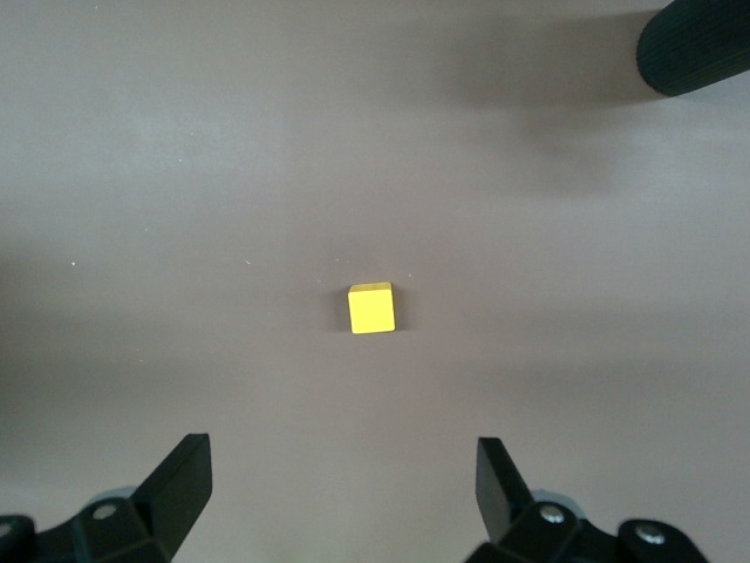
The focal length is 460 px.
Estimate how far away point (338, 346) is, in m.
0.576
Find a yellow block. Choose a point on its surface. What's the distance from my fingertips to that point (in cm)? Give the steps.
Where the fingertips would meet: at (348, 448), depth ≈ 16.4 cm
Yellow block: at (370, 299), depth ≈ 51.4 cm
Forward = object depth − fingertip depth = 51.4 − 16.4 = 35.0 cm
Right of the fingertips ≈ 0.3 cm
Down from the fingertips ≈ -4.1 cm
Total distance = √(forward² + right² + down²) = √(35.0² + 0.3² + (-4.1)²) = 35.2 cm
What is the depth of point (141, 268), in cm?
56.3
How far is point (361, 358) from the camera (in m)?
0.578
